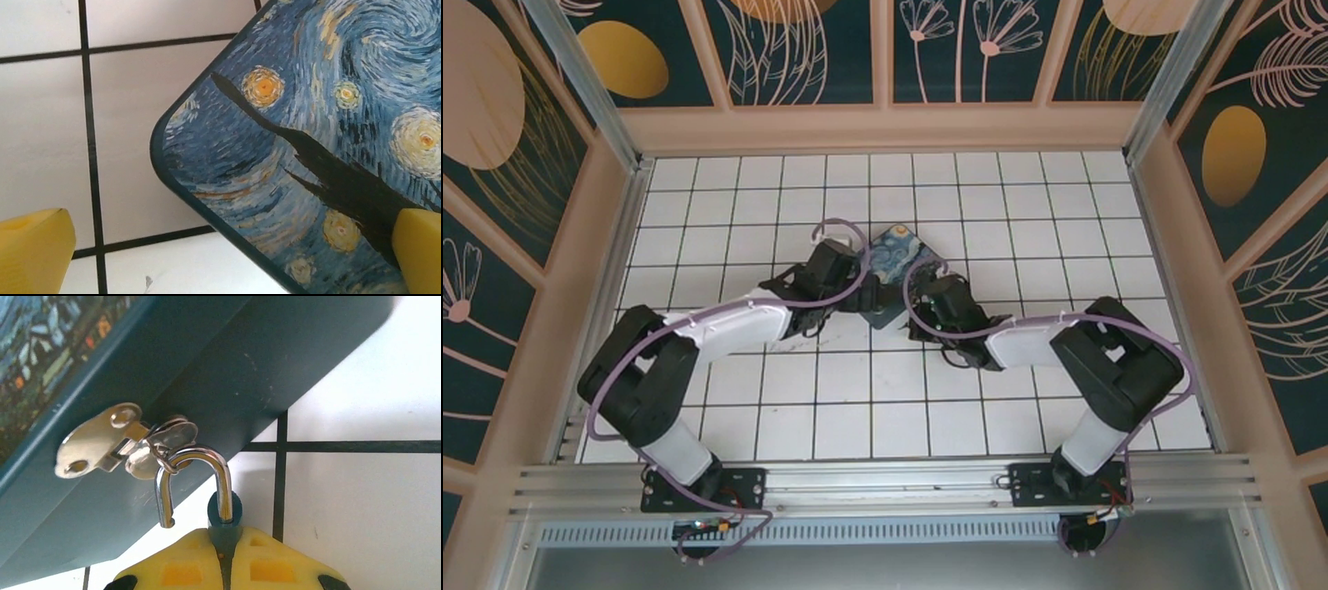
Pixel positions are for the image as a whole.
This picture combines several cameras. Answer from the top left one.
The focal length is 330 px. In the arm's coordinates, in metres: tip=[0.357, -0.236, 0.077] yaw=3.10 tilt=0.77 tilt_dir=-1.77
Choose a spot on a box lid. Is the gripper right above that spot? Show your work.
Box lid: pixel (364, 71)
Where the gripper would land: (234, 225)
Gap right in the picture: about 0.045 m
Gap up in the picture: about 0.049 m
Picture right, in the arm's axes = (cos(yaw), sin(yaw)) = (cos(3.10), sin(3.10)) = (-0.999, 0.042)
Picture up, in the arm's axes = (-sin(yaw), cos(yaw)) = (-0.042, -0.999)
Move = gap right * picture right + gap up * picture up = 0.045 * (-0.999, 0.042) + 0.049 * (-0.042, -0.999) = (-0.047, -0.047) m
Target = tip + move = (0.357, -0.236) + (-0.047, -0.047) = (0.310, -0.283) m
Distance to move = sqrt((-0.047)^2 + (-0.047)^2) = 0.066 m
Lined up (within 0.02 m)? 0.066 >= 0.02, so no
